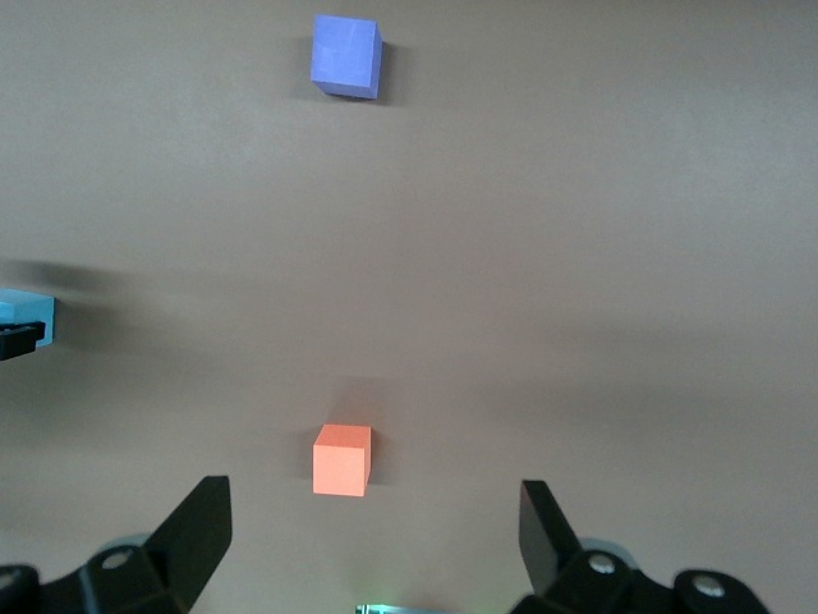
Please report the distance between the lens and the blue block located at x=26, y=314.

56 centimetres

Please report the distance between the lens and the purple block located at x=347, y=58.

48 centimetres

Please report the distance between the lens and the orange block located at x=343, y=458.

58 centimetres

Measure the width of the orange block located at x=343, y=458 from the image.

7 centimetres

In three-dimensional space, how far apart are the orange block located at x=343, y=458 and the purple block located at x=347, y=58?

43 centimetres

